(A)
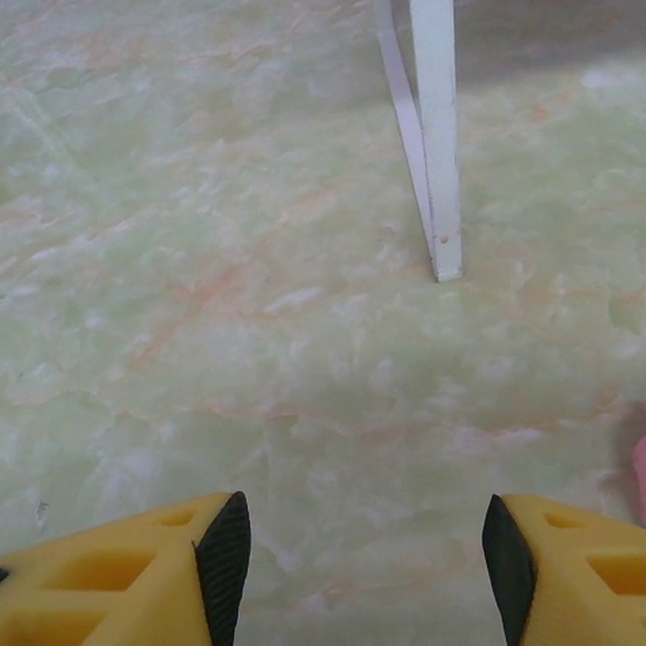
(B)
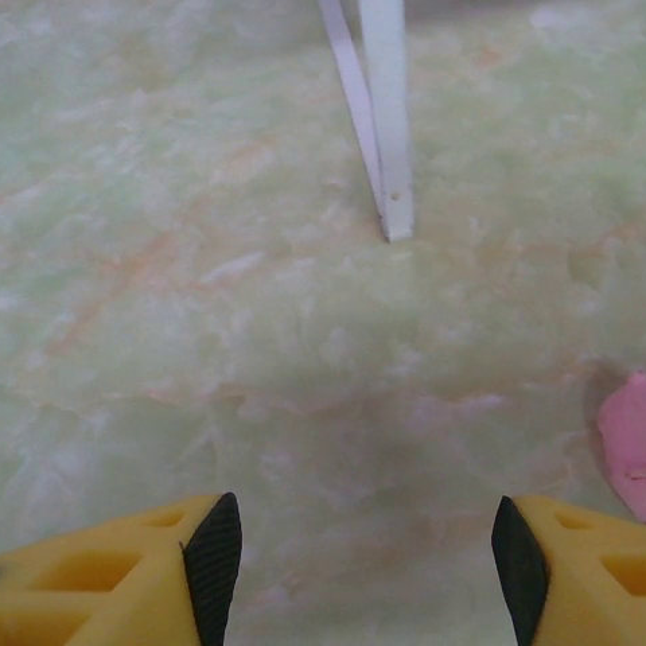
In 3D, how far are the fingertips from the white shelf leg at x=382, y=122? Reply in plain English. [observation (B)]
That's about 12.2 centimetres.

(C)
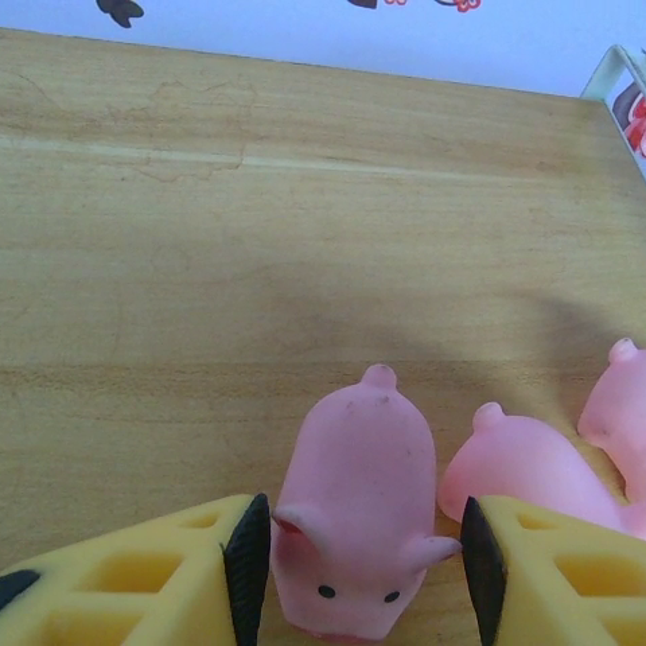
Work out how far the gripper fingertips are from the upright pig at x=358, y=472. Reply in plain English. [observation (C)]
Around 0.5 centimetres to the upright pig at x=358, y=472.

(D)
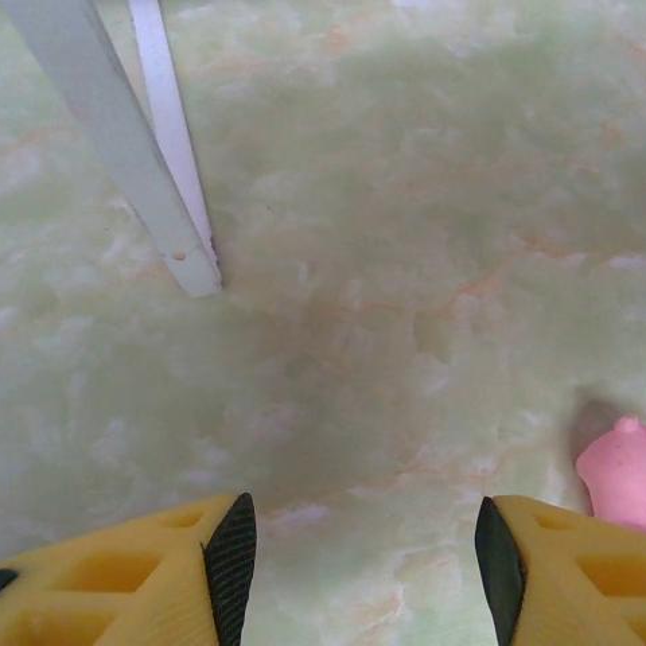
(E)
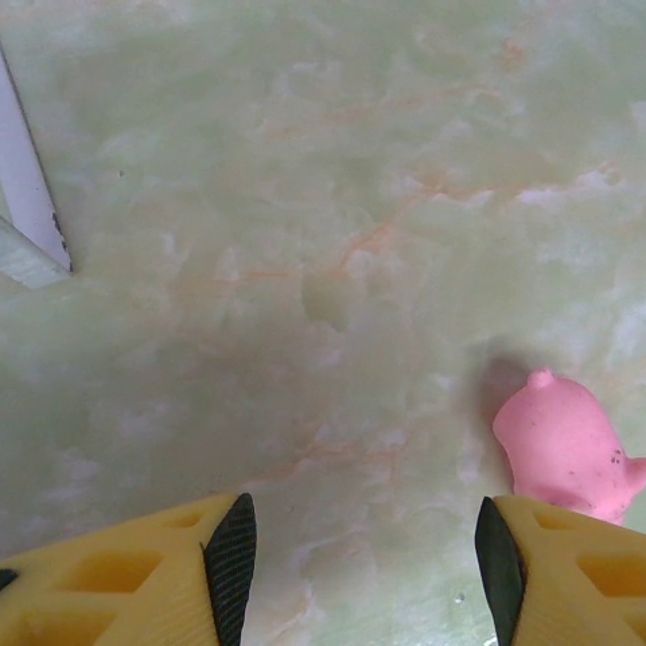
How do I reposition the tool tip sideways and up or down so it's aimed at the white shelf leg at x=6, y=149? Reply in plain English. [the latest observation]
11.3 centimetres to the left and 4.0 centimetres up should do it.

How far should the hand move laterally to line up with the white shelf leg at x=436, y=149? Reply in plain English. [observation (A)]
2.2 centimetres to the right.

